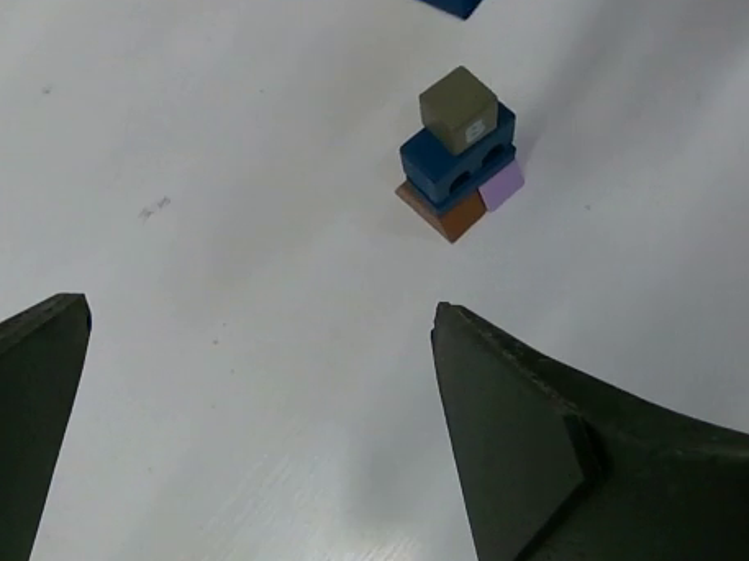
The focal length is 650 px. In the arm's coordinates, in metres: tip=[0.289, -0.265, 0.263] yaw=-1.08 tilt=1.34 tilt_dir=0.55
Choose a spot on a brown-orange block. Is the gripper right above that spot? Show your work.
Brown-orange block: pixel (458, 220)
Spot straight below the gripper: (387, 456)
Error right in the image ≈ 0.055 m
Error up in the image ≈ 0.134 m
Image right, in the arm's axes = (cos(yaw), sin(yaw)) = (cos(-1.08), sin(-1.08)) = (0.471, -0.882)
Image up, in the arm's axes = (-sin(yaw), cos(yaw)) = (0.882, 0.471)
Move = error right * image right + error up * image up = 0.055 * (0.471, -0.882) + 0.134 * (0.882, 0.471) = (0.144, 0.015) m
Target = tip + move = (0.289, -0.265) + (0.144, 0.015) = (0.433, -0.250) m
Length of the move = sqrt(0.144^2 + 0.015^2) = 0.145 m
Lined up (within 0.02 m)? 0.145 >= 0.02, so no
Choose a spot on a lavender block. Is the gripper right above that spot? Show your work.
Lavender block: pixel (495, 192)
Spot straight below the gripper: (387, 456)
Error right in the image ≈ 0.078 m
Error up in the image ≈ 0.150 m
Image right, in the arm's axes = (cos(yaw), sin(yaw)) = (cos(-1.08), sin(-1.08)) = (0.471, -0.882)
Image up, in the arm's axes = (-sin(yaw), cos(yaw)) = (0.882, 0.471)
Move = error right * image right + error up * image up = 0.078 * (0.471, -0.882) + 0.150 * (0.882, 0.471) = (0.169, 0.002) m
Target = tip + move = (0.289, -0.265) + (0.169, 0.002) = (0.458, -0.263) m
Length of the move = sqrt(0.169^2 + 0.002^2) = 0.169 m
Lined up (within 0.02 m)? 0.169 >= 0.02, so no
